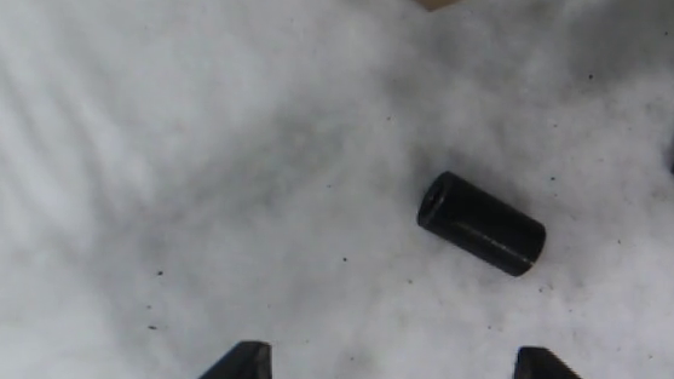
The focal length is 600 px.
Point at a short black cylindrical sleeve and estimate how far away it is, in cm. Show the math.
Location: (480, 223)
Endpoints: (425, 194), (539, 255)
Apparent size = √((539 − 425)² + (255 − 194)²) = 129 px
Actual size ≈ 3.6 cm
Distance from the camera = focal length × actual size ÷ apparent size = 600 × 3.6 ÷ 129 = 16.7 cm
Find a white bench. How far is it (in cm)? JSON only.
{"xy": [182, 181], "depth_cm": 16.3}
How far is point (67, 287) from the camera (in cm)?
16.6
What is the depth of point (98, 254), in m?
0.17
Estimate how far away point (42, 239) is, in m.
0.16
